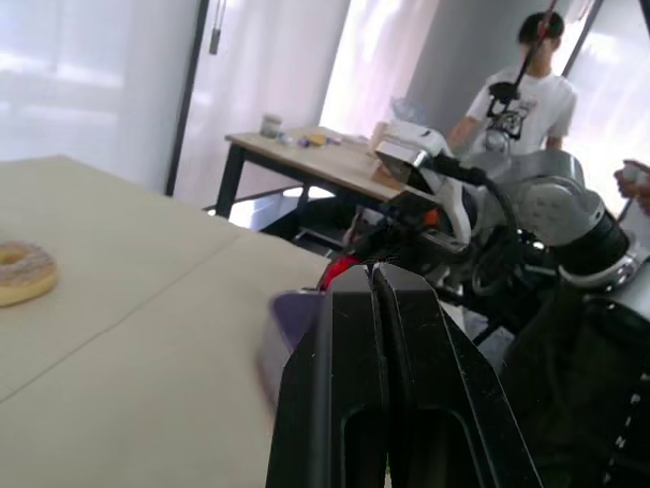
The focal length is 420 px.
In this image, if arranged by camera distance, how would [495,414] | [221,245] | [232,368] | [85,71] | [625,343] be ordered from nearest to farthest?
[495,414]
[625,343]
[232,368]
[221,245]
[85,71]

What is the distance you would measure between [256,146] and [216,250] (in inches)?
31.77

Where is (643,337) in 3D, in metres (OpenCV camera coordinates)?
(0.247, 0.072, 0.318)

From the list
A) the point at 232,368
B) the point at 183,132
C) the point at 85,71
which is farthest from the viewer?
the point at 183,132

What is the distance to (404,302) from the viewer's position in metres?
0.071

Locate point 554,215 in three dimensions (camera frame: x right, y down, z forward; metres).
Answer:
(0.187, -0.024, 0.339)

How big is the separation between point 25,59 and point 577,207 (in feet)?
3.122

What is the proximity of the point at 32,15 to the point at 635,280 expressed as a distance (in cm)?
102.1

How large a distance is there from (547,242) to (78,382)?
1.339ft

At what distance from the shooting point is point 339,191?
1.313 meters

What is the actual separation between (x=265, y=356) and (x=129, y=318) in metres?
0.153

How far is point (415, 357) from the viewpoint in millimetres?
62

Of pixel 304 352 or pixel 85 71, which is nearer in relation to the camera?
pixel 304 352

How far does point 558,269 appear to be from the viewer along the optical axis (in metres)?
0.374

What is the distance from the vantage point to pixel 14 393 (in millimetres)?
318

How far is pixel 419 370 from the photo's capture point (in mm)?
61

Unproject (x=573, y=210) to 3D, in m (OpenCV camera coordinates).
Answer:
(0.198, -0.027, 0.330)

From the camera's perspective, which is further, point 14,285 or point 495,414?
point 14,285

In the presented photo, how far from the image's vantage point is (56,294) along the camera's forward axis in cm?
42.9

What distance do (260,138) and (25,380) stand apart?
1.239 meters

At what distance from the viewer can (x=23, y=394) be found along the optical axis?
1.045 feet

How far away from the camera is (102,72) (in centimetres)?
95.6

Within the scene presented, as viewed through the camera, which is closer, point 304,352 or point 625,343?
point 304,352
